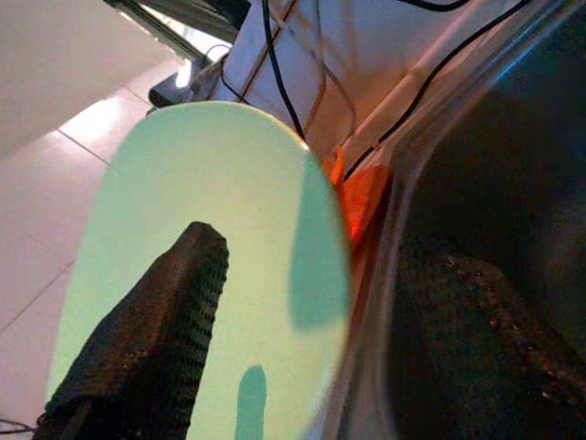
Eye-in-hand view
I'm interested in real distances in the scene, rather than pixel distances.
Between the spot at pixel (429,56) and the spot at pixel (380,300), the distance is 0.310 meters.
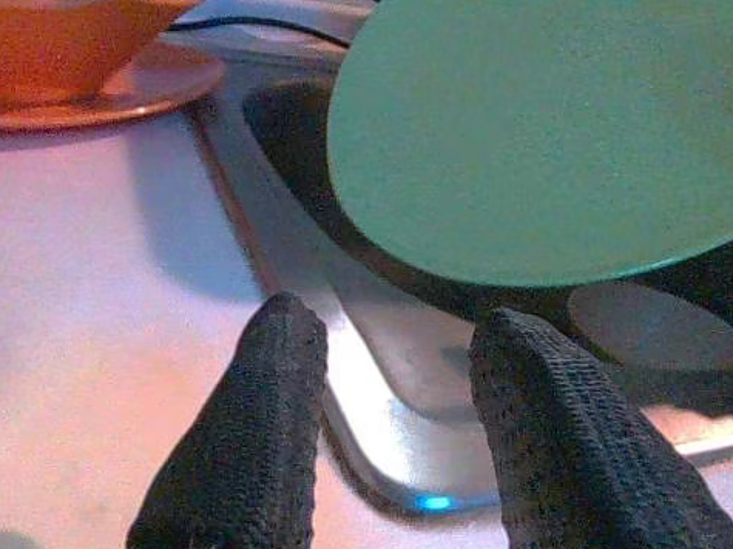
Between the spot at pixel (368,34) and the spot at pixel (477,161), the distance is 0.104 meters.
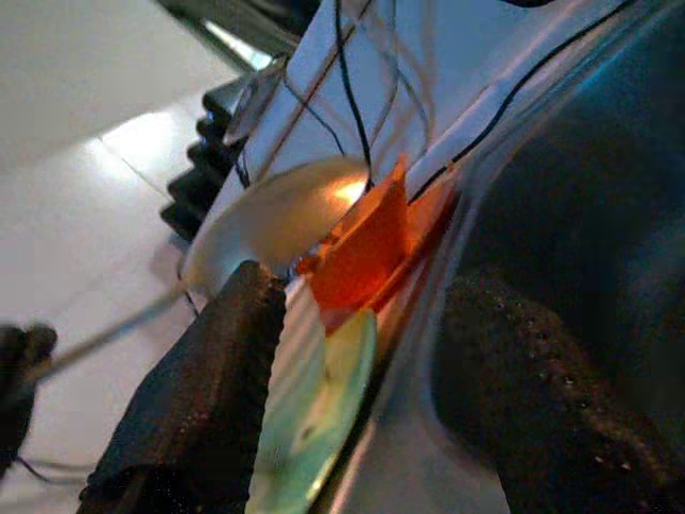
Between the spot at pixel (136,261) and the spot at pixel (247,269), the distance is 0.938 meters.
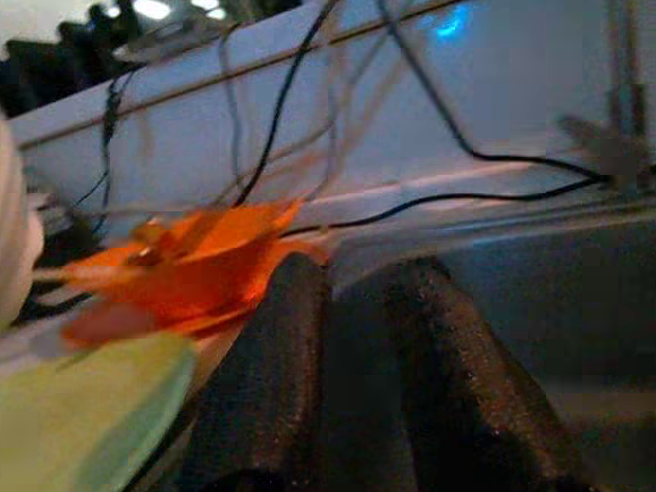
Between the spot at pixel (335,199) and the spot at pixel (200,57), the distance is 0.223 meters.
